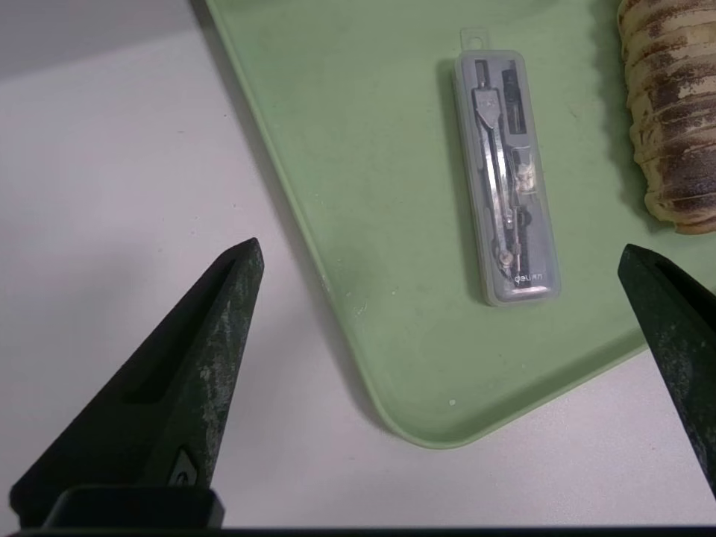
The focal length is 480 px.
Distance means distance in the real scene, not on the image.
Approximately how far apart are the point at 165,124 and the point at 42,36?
0.064 m

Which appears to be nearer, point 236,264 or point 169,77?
point 236,264

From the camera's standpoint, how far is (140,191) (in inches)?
8.60

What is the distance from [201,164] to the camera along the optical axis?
223mm

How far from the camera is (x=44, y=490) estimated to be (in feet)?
0.212

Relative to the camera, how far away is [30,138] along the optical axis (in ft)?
0.711

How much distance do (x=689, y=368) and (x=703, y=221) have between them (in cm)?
17.2

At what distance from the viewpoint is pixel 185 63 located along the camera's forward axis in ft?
0.751

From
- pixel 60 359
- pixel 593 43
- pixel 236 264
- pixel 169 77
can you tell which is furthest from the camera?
pixel 593 43

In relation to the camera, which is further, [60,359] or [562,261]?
[562,261]

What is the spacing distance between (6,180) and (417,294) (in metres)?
0.181

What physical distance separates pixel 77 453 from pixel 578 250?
0.744ft

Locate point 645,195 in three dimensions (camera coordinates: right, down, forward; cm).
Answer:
(15.0, -3.8, 23.6)

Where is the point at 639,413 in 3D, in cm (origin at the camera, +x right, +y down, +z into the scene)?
(14.2, 7.3, 22.9)

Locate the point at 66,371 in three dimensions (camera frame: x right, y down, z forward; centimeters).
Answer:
(-11.8, 4.2, 20.5)

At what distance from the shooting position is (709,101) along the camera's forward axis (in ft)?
0.689

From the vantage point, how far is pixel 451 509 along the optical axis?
21.3 centimetres

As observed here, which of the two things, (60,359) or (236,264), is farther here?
(60,359)

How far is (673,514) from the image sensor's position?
0.224 meters

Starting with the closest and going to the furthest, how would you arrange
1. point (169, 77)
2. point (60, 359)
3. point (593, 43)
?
point (60, 359)
point (169, 77)
point (593, 43)

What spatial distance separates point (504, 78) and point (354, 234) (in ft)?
0.348

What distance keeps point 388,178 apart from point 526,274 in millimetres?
79

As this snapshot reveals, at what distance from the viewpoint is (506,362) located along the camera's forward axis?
0.731ft
